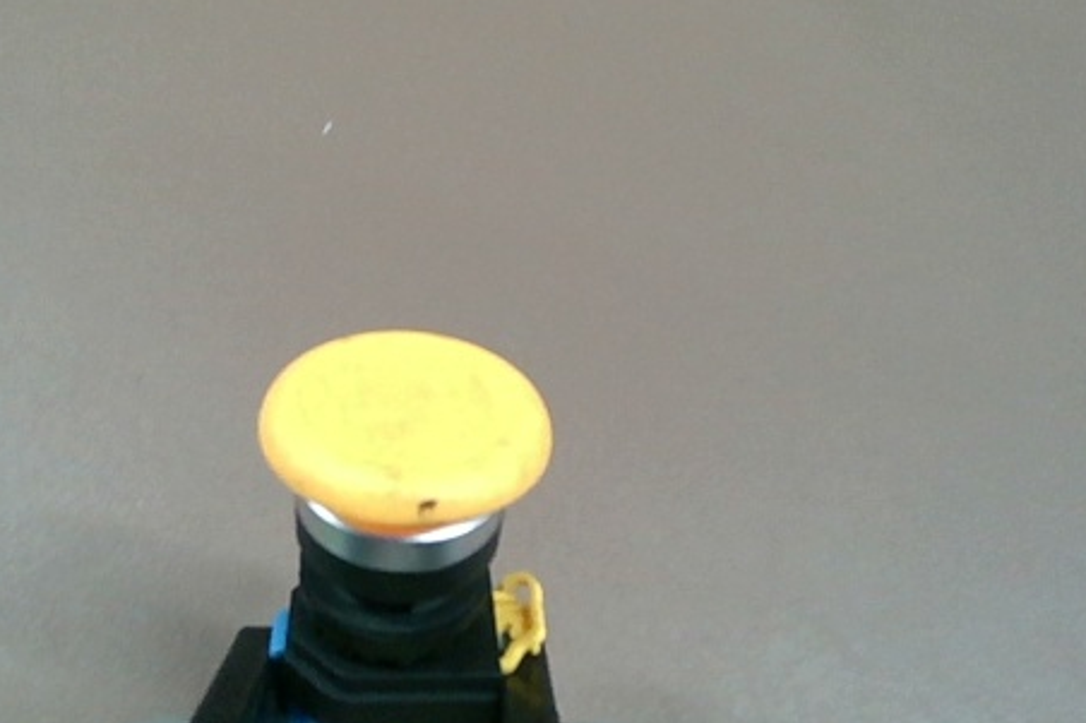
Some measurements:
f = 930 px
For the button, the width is 4cm.
